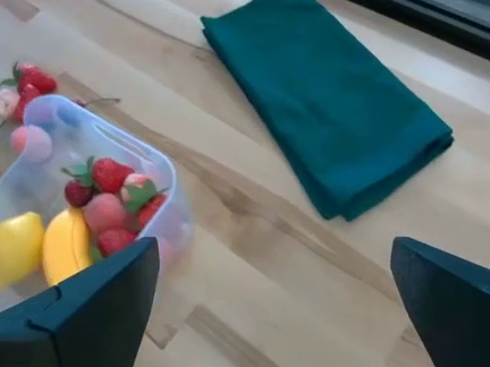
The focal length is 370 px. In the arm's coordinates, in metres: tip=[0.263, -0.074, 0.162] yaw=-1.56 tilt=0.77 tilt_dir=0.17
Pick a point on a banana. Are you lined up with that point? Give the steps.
Banana: at (67, 245)
Where the gripper would land, going straight down: (303, 310)
Gap right in the image ≈ -0.168 m
Gap up in the image ≈ 0.044 m
Image right, in the arm's axes = (cos(yaw), sin(yaw)) = (cos(-1.56), sin(-1.56)) = (0.011, -1.000)
Image up, in the arm's axes = (-sin(yaw), cos(yaw)) = (1.000, 0.011)
Move = gap right · image right + gap up · image up = -0.168 · (0.011, -1.000) + 0.044 · (1.000, 0.011) = (0.042, 0.168) m
Target = tip + move = (0.263, -0.074) + (0.042, 0.168) = (0.305, 0.094) m
Length of the move = √(0.042² + 0.168²) = 0.173 m
Lined up (within 0.02 m)? 0.173 ≥ 0.02, so no
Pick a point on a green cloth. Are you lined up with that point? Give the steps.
Green cloth: at (327, 113)
Where the gripper would land, going straight down: (303, 310)
Gap right in the image ≈ 0.030 m
Gap up in the image ≈ 0.161 m
Image right, in the arm's axes = (cos(yaw), sin(yaw)) = (cos(-1.56), sin(-1.56)) = (0.011, -1.000)
Image up, in the arm's axes = (-sin(yaw), cos(yaw)) = (1.000, 0.011)
Move = gap right · image right + gap up · image up = 0.030 · (0.011, -1.000) + 0.161 · (1.000, 0.011) = (0.161, -0.028) m
Target = tip + move = (0.263, -0.074) + (0.161, -0.028) = (0.424, -0.102) m
Length of the move = √(0.161² + (-0.028)²) = 0.163 m
Lined up (within 0.02 m)? 0.163 ≥ 0.02, so no
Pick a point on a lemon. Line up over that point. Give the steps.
Lemon: at (10, 248)
Where the gripper would land, going straight down: (303, 310)
Gap right in the image ≈ -0.211 m
Gap up in the image ≈ 0.041 m
Image right, in the arm's axes = (cos(yaw), sin(yaw)) = (cos(-1.56), sin(-1.56)) = (0.011, -1.000)
Image up, in the arm's axes = (-sin(yaw), cos(yaw)) = (1.000, 0.011)
Move = gap right · image right + gap up · image up = -0.211 · (0.011, -1.000) + 0.041 · (1.000, 0.011) = (0.039, 0.211) m
Target = tip + move = (0.263, -0.074) + (0.039, 0.211) = (0.302, 0.137) m
Length of the move = √(0.039² + 0.211²) = 0.215 m
Lined up already (within 0.02 m)? 0.215 ≥ 0.02, so no
